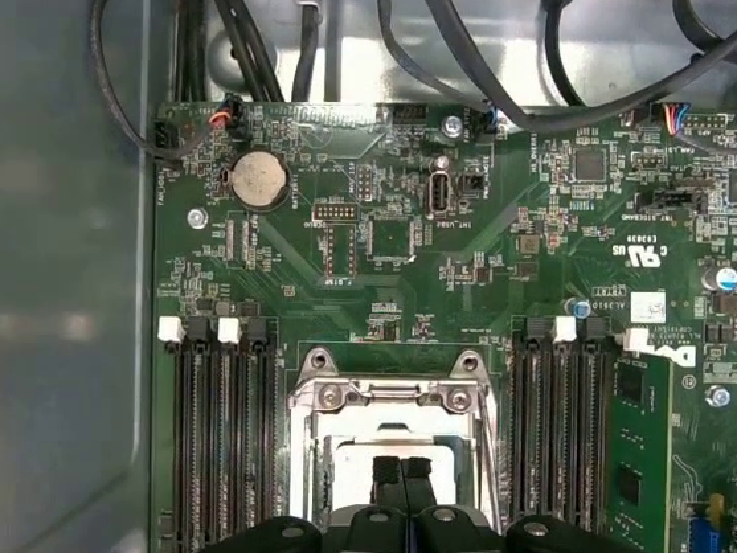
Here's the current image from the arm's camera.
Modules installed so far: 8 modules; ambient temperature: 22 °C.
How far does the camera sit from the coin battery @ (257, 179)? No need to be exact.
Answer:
Around 190 mm.
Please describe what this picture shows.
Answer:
The picture shows an overhead view of the inside of a computer in a metal case, with a black gripper reaching in from the bottom edge.
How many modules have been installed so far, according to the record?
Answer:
8 modules
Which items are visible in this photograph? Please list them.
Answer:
The items in view include a green circuit board, a round silver battery, a metal processor socket, black memory slots, a green module, dark cables and a black gripper.
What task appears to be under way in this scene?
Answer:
A gripper appears to be positioned over an open computer, seemingly to work on the components of its circuit board.
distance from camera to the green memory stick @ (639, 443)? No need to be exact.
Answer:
Its depth is about 170 mm.
